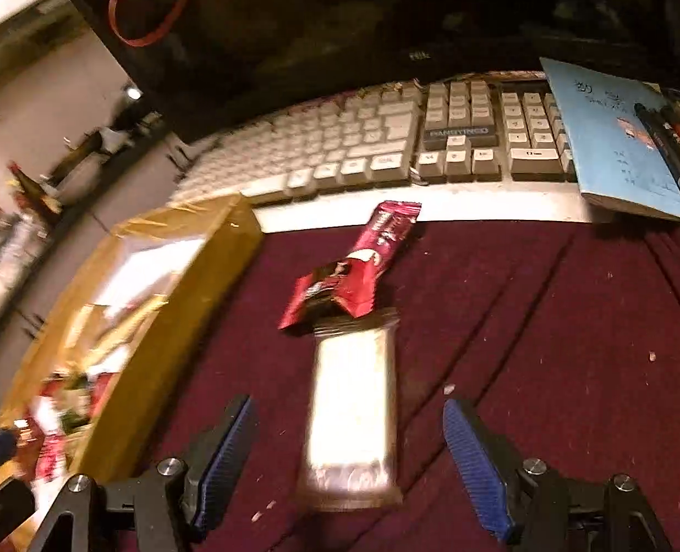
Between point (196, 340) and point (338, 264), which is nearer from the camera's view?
point (338, 264)

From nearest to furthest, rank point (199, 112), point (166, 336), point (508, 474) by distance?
point (508, 474) → point (166, 336) → point (199, 112)

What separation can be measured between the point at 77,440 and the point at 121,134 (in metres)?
1.487

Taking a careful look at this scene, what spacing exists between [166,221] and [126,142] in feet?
3.586

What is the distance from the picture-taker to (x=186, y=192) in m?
0.348

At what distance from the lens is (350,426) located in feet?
0.409

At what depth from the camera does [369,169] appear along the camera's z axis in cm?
23.9

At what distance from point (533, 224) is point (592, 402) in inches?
4.29

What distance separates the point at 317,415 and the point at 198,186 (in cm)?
29.8

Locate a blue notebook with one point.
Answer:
[620,142]

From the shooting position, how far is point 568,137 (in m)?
0.159

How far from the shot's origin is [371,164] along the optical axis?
0.240 meters

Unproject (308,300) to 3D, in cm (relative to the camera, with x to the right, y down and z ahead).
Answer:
(-1.6, 1.2, 17.3)

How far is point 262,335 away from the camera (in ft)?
0.628

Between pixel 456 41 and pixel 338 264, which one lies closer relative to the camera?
pixel 338 264

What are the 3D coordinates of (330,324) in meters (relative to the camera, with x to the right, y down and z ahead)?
(-0.005, 0.025, 0.172)

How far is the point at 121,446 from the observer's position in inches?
5.72

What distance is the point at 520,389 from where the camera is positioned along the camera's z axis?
117 mm
